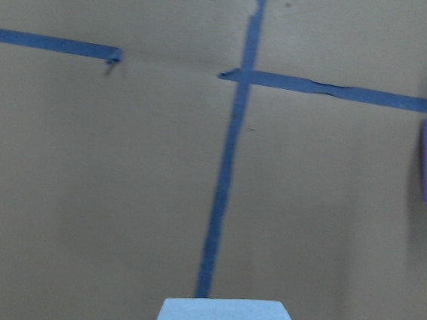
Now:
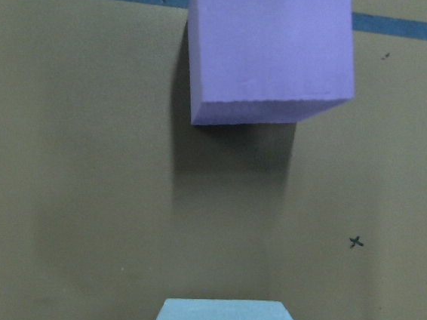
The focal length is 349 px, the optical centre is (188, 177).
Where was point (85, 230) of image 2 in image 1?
[312, 275]
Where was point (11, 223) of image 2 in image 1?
[256, 265]
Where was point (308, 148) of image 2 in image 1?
out of view
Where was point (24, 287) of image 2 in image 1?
hidden
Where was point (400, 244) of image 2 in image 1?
out of view
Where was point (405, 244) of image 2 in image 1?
out of view
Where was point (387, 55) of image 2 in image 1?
out of view
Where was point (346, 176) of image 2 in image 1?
out of view
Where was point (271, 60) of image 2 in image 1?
out of view
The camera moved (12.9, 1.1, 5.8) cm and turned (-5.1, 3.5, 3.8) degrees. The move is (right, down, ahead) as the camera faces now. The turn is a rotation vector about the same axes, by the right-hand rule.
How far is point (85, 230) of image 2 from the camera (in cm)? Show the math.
Same point in image 1: (312, 275)
Lens distortion: small
Corrected for the turn = (312, 275) rotated by (5.1, -3.5, -3.8) degrees = (291, 233)
Shift in x = 291 - 85 = 206 px
Pixels from centre = 291 - 188 = 103 px
Depth = (focal length * move right - pixels from centre * move ahead) / shift = (349 * 12.9 - 103 * 5.8) / 206 = (4502.1 - 597.4) / 206 = 3904.7 / 206 = 19.0 cm
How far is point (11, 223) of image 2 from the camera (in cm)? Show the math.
Same point in image 1: (256, 265)
Lens distortion: small
Corrected for the turn = (256, 265) rotated by (5.1, -3.5, -3.8) degrees = (238, 228)
Shift in x = 238 - 11 = 227 px
Pixels from centre = 238 - 188 = 50 px
Depth = (focal length * move right - pixels from centre * move ahead) / shift = (349 * 12.9 - 50 * 5.8) / 227 = (4502.1 - 290) / 227 = 4212.1 / 227 = 18.6 cm
